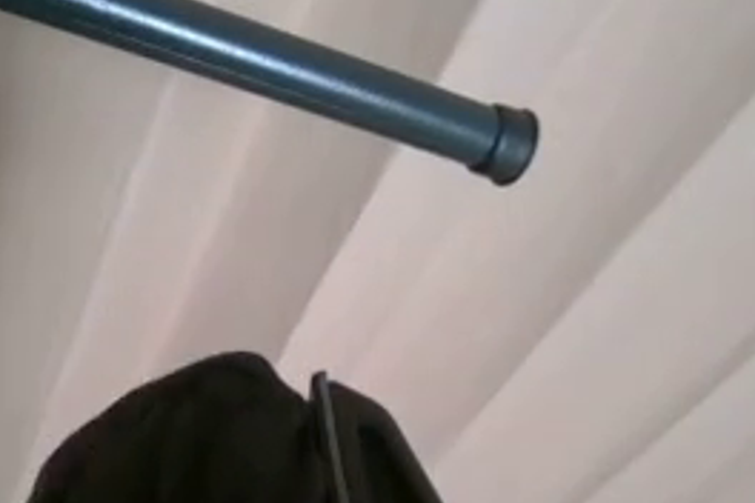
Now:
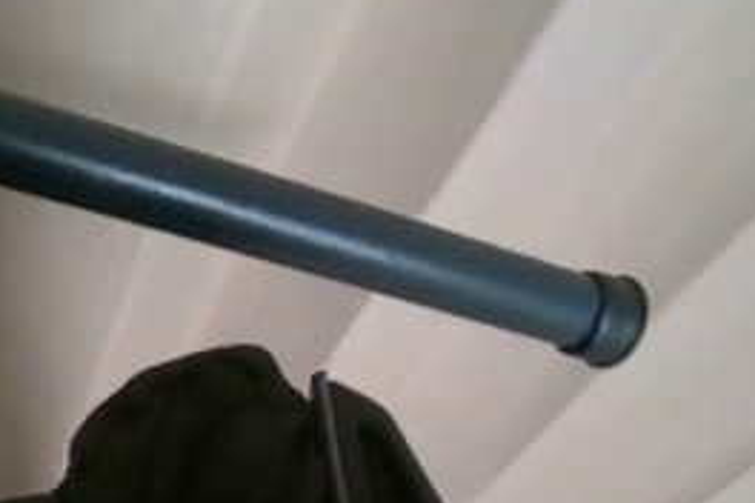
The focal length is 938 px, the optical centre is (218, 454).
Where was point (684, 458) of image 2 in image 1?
[643, 377]
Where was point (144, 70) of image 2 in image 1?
hidden
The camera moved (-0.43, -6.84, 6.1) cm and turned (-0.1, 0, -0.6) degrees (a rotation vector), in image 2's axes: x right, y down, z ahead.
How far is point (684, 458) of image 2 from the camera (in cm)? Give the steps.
Same point in image 1: (643, 377)
Lens distortion: small
Corrected for the turn = (643, 377) rotated by (0.1, 0, 0.6) degrees = (644, 380)
Parallax in y = 380 − 458 = -78 px
Pixels from centre = 380 − 454 = -74 px
Depth = (focal length × move down − pixels from centre × move ahead) / parallax = (938 × (-6.84) − (-74) × 6.1) / (-78) = (-6415.92 − (-451.4)) / (-78) = -5964.52 / (-78) = 76.5 cm
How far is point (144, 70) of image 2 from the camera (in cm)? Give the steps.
Same point in image 1: hidden, so can't triangulate
Estimated depth ≈ 46.8 cm
